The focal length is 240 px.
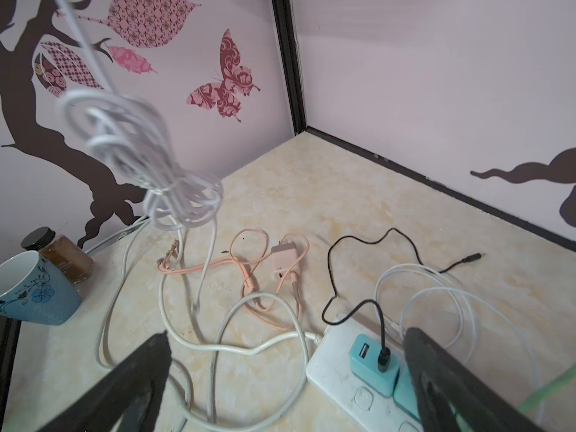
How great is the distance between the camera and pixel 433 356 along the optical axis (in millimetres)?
79

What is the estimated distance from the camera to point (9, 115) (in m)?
0.39

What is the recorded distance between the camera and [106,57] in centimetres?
42.8

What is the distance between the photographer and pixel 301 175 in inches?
21.76

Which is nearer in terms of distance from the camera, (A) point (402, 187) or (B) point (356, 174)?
(A) point (402, 187)

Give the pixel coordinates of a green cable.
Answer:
(569, 375)

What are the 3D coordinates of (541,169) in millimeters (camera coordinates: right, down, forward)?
(368, -63, 352)

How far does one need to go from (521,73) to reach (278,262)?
1.344 ft

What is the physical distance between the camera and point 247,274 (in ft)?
1.30

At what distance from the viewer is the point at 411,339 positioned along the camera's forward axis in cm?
9.3

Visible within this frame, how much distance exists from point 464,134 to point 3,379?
2.606ft

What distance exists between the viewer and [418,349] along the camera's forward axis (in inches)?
3.48

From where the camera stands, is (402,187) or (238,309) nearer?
(238,309)

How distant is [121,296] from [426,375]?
1.566 feet

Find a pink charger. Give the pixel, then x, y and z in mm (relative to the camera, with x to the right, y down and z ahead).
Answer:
(285, 262), at (-5, 65, 372)

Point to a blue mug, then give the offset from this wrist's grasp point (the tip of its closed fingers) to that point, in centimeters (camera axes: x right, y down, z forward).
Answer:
(28, 295), offset (-36.7, 6.0, 24.9)

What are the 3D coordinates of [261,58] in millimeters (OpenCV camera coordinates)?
(-67, -369, 588)

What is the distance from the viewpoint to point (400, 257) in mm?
370

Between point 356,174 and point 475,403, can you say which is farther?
point 356,174

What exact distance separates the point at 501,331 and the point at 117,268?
1.967ft
